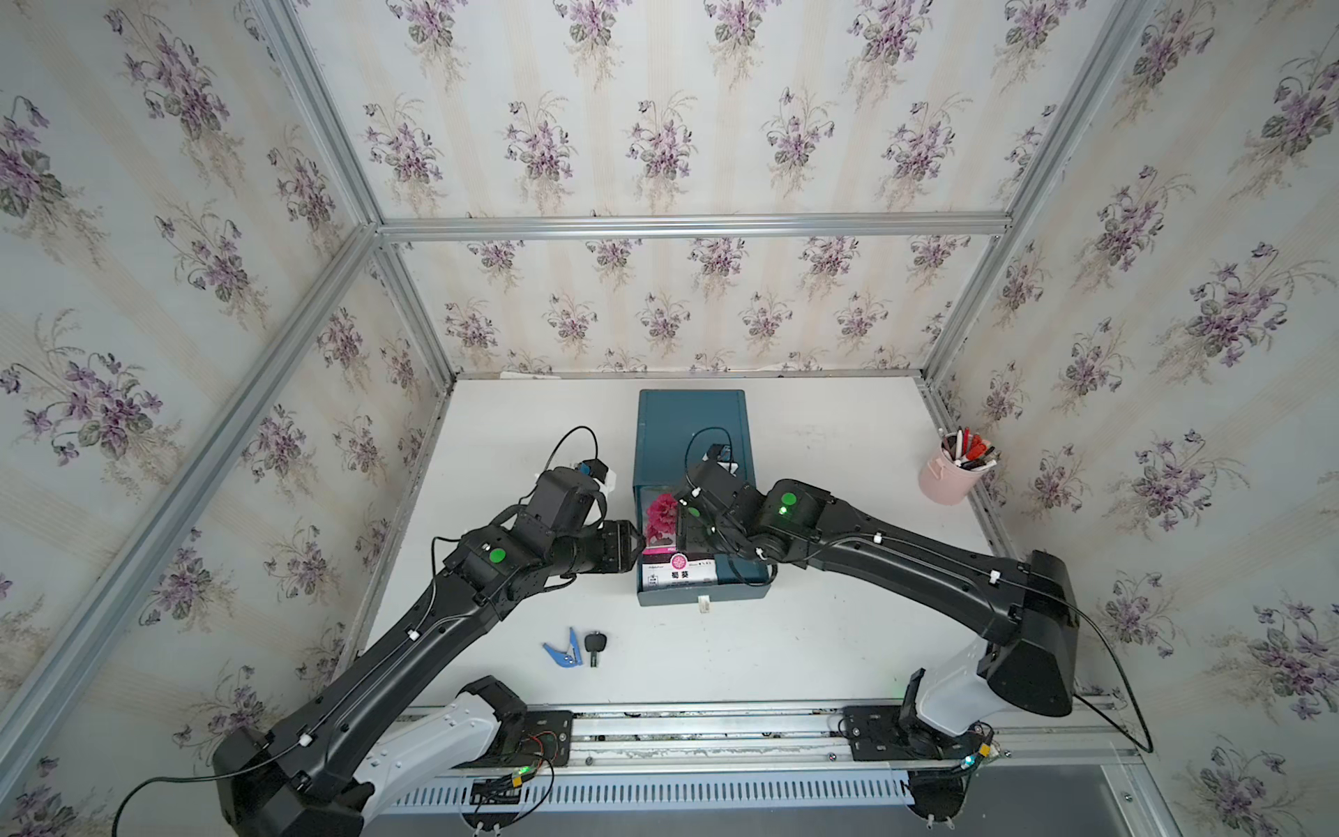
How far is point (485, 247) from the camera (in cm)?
100.9
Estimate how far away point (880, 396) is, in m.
1.233
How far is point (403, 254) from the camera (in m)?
1.006
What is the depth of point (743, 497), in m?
0.572
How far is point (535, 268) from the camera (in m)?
1.053
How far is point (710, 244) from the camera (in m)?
1.025
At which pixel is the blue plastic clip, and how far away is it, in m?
(572, 658), 0.801 m
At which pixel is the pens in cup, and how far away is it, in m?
(968, 452), 0.965 m
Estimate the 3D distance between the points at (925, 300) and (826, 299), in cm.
21.5
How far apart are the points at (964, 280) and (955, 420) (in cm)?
32.4
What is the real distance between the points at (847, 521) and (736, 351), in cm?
77.3
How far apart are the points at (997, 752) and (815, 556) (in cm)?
50.5
